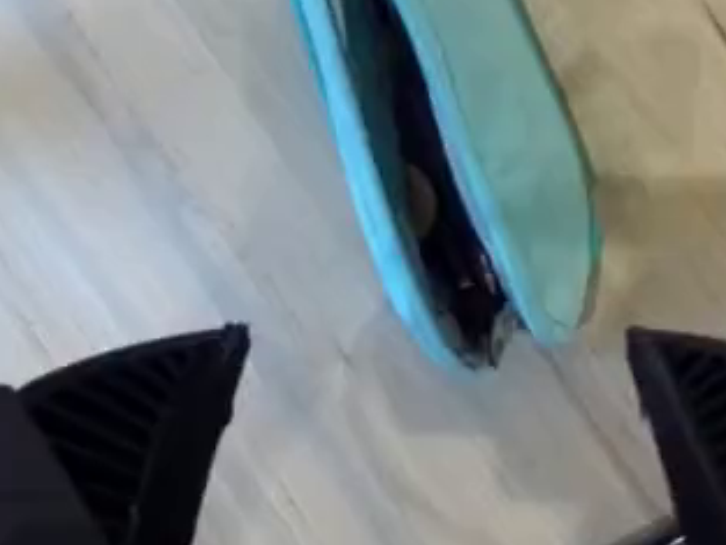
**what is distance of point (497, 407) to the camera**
14.7 inches.

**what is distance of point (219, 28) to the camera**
15.2 inches.

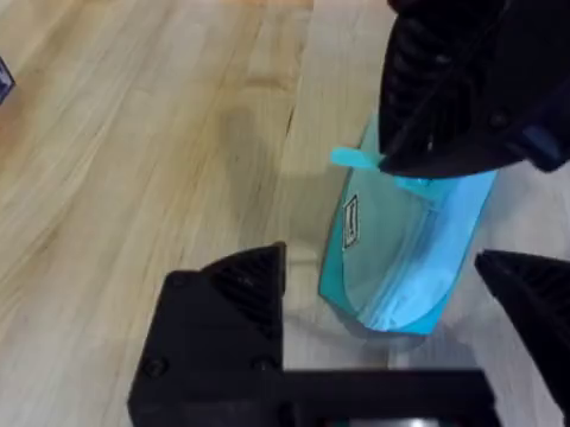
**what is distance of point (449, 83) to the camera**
5.8 inches.

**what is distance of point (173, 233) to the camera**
11.9 inches.

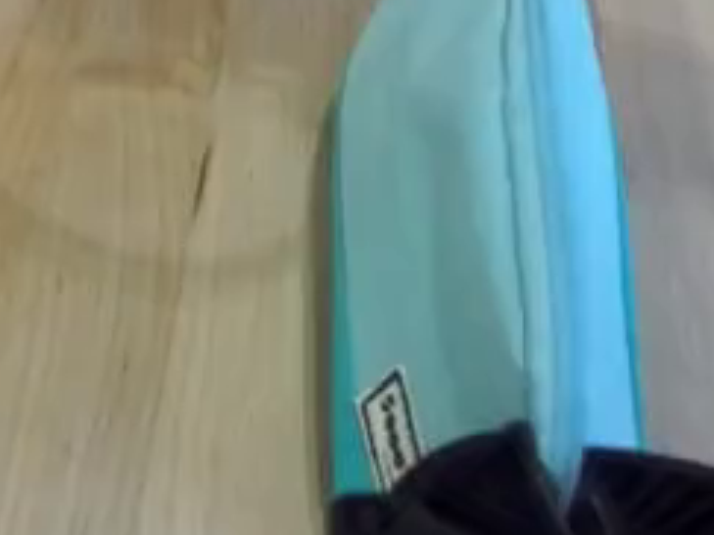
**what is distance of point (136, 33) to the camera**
14.3 inches.

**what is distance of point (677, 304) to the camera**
13.3 inches.

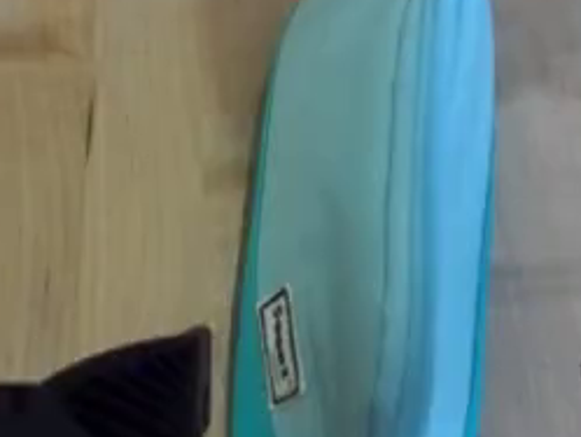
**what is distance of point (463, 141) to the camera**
9.5 inches.

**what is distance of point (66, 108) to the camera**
13.2 inches.

